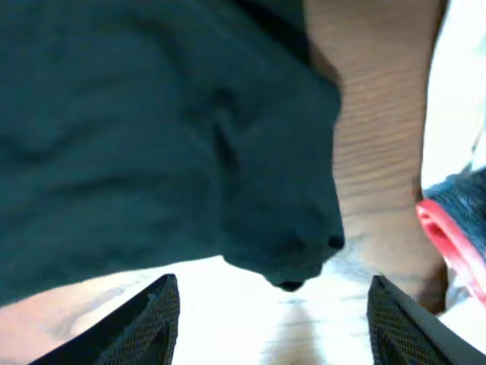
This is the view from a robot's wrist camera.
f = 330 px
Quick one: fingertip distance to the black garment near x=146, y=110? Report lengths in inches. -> 6.5 inches.
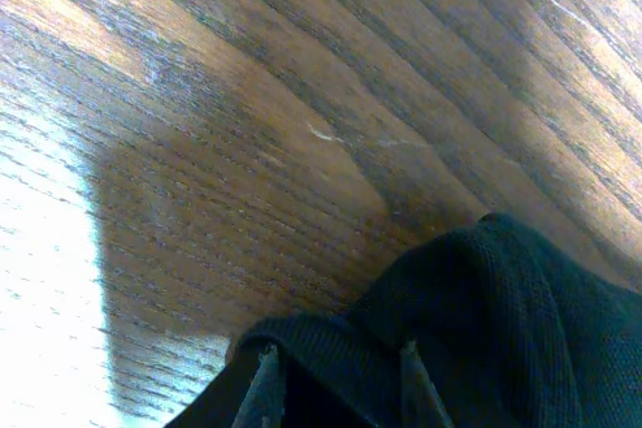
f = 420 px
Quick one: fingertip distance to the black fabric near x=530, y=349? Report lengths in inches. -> 1.9 inches.
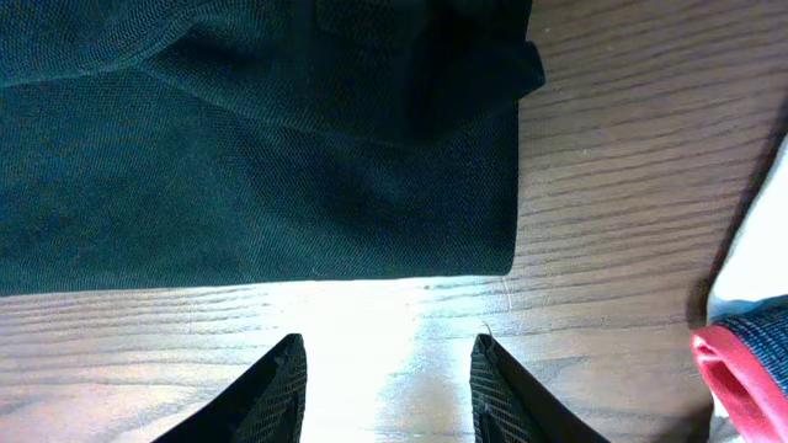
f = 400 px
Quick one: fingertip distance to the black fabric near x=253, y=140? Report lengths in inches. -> 3.0 inches.
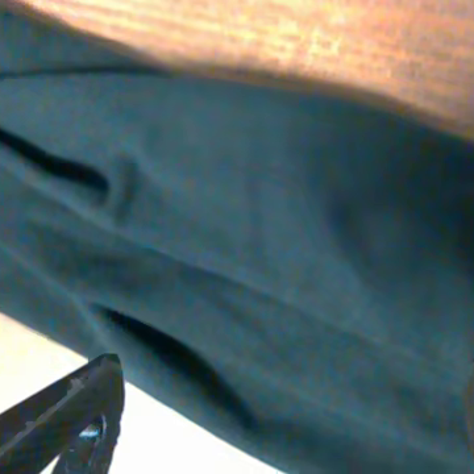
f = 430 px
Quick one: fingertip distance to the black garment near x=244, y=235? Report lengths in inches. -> 3.9 inches.
